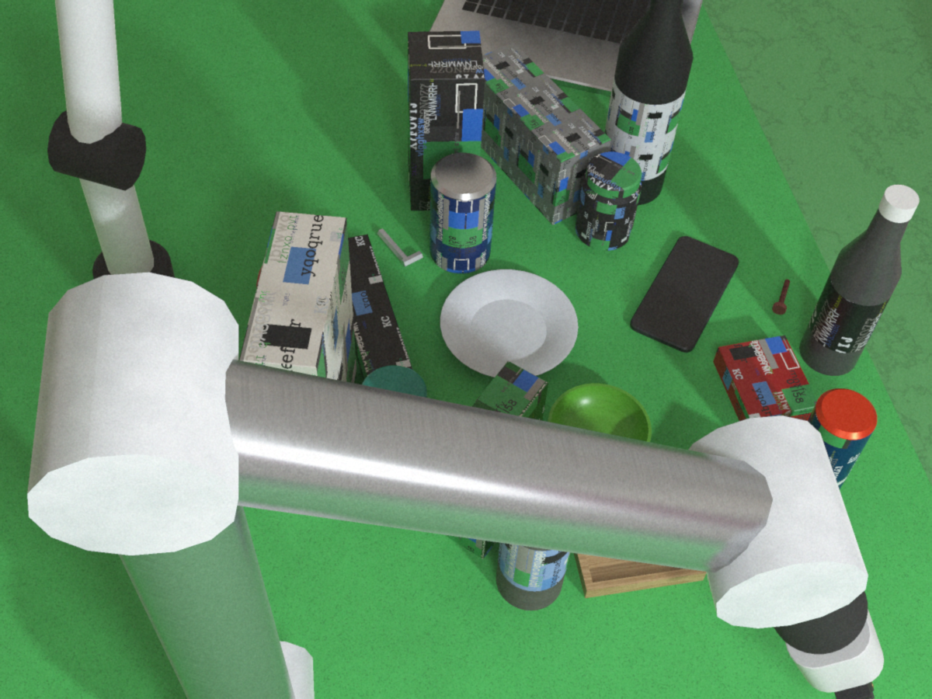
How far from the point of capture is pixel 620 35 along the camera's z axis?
150.5cm

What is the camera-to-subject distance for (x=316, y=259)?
0.994 m

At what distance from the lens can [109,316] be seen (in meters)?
0.521

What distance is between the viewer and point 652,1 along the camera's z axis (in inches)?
46.00

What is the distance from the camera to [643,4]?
1.544 metres

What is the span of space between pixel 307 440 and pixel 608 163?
0.777m

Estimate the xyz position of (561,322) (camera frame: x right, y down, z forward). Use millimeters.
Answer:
(99, -28, 1233)

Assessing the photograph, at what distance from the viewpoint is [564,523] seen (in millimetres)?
614

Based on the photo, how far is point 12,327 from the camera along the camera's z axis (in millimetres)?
1219

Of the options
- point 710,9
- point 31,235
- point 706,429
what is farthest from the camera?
point 710,9

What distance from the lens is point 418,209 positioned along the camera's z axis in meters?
1.331

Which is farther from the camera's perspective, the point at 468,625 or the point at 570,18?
the point at 570,18

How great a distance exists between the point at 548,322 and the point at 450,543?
0.271m

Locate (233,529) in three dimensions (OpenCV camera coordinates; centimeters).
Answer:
(-11.8, 9.1, 60.6)

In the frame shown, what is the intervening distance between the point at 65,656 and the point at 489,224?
57.8 cm

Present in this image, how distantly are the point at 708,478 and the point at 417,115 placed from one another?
0.665m

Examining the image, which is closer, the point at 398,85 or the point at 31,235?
the point at 31,235
